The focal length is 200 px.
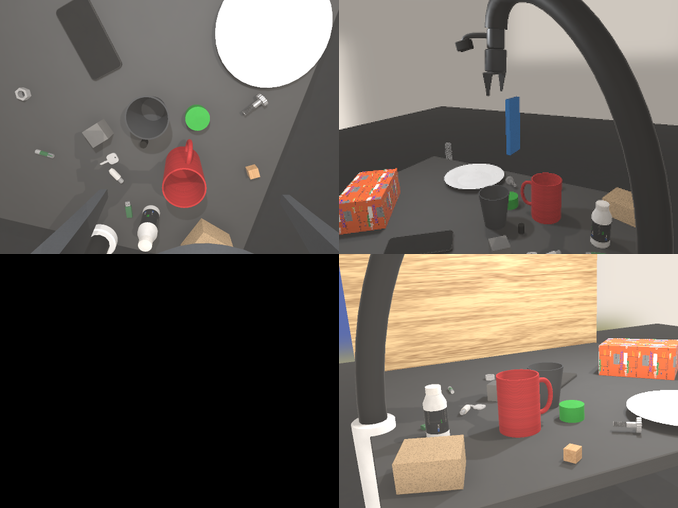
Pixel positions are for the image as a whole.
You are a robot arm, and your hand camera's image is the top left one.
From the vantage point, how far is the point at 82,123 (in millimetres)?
488

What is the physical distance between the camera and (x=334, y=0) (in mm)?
399

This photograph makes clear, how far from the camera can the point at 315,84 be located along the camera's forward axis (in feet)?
3.57

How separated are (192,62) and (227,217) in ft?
1.31

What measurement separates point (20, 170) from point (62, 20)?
386 mm

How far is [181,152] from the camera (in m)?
0.45

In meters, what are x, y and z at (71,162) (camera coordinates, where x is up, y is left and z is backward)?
(-0.088, 0.244, -0.516)

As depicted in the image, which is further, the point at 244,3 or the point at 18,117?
the point at 18,117

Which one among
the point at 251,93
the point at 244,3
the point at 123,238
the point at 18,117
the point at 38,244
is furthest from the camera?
the point at 38,244

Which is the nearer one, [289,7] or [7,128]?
[289,7]

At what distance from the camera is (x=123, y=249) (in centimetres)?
142.2

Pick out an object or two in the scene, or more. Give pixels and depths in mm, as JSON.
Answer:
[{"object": "cylinder", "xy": [197, 117], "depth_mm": 440}, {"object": "cube", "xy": [98, 133], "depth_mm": 448}, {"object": "plate", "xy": [273, 30], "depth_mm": 414}, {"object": "key", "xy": [111, 159], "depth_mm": 505}, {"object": "block", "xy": [252, 172], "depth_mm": 477}, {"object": "bolt", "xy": [256, 103], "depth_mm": 439}]

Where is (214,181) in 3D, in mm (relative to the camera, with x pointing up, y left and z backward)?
(-136, -112, -513)

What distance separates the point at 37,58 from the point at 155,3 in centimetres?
28.8

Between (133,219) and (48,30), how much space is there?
0.50m

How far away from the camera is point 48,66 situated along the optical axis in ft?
1.50

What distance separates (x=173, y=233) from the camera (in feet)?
1.83

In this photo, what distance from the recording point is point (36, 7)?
0.43 meters
